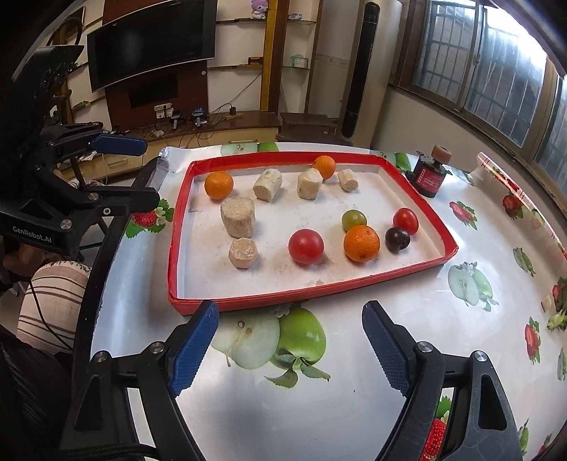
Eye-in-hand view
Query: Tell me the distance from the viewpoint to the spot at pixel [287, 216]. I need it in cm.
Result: 24.3
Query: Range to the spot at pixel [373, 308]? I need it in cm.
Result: 10.1
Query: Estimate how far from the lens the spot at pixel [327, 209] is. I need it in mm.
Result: 259
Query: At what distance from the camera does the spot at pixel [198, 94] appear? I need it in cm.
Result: 152.0
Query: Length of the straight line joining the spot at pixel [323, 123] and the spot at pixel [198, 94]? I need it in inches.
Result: 47.0
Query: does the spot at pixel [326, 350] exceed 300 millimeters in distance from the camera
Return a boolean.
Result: false
